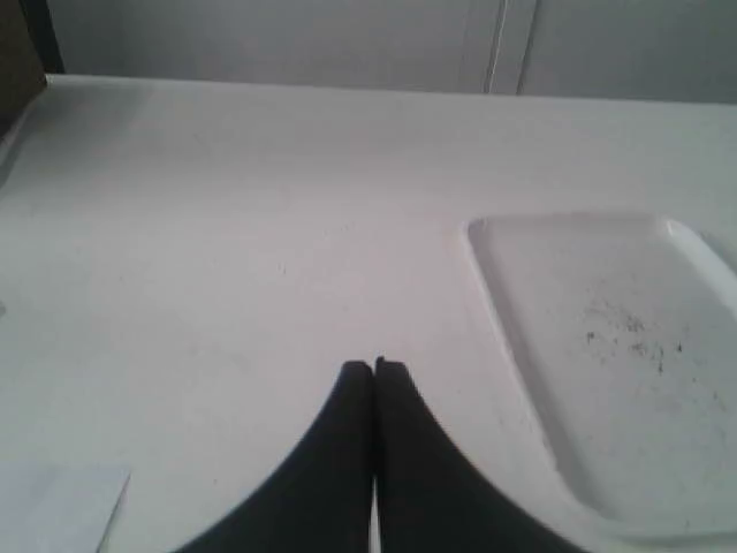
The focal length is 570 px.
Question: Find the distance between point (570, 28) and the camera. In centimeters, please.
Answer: 103.2cm

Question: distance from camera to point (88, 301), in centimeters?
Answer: 36.8cm

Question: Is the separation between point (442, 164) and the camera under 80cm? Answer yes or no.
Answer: yes

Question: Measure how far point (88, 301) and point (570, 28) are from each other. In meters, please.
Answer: 0.964m

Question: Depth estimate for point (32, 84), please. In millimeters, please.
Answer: 561mm

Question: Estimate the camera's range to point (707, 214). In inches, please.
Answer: 19.8in

